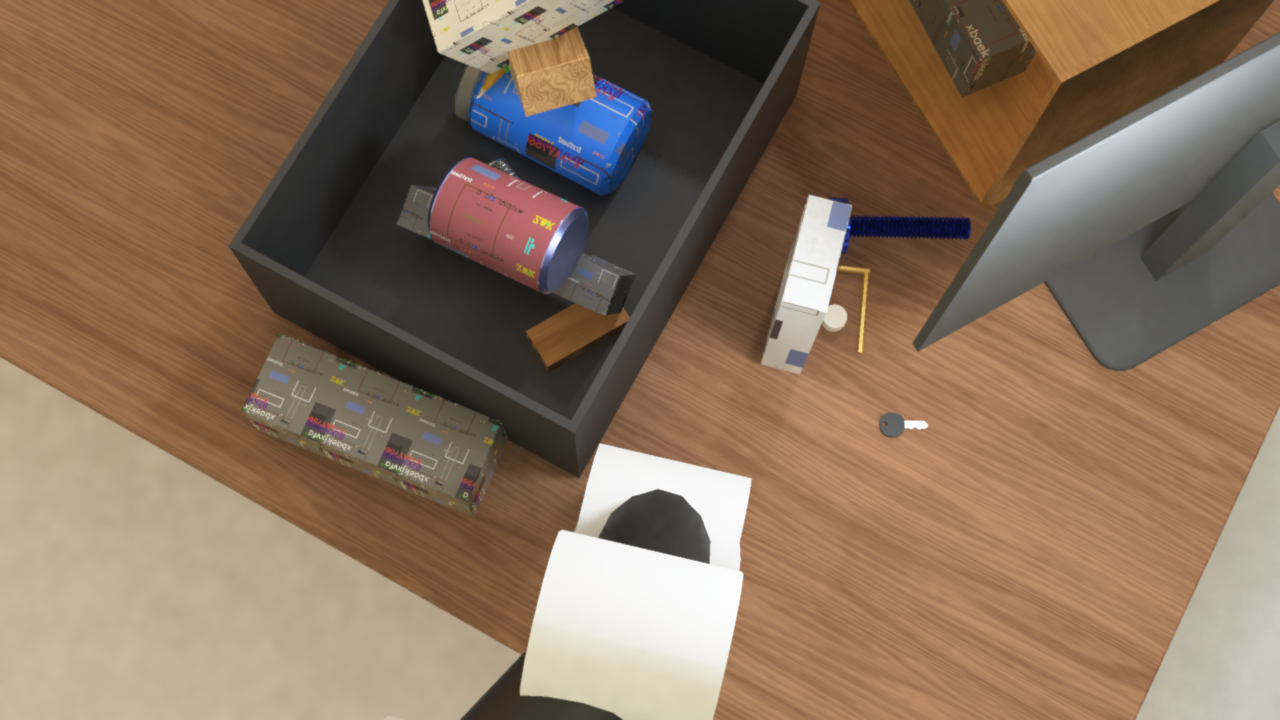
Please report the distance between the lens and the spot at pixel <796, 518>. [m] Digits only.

1.34

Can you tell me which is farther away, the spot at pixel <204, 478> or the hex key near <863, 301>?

spot at pixel <204, 478>

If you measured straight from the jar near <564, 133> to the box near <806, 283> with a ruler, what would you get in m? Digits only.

0.26

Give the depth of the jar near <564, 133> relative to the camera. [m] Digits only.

1.34

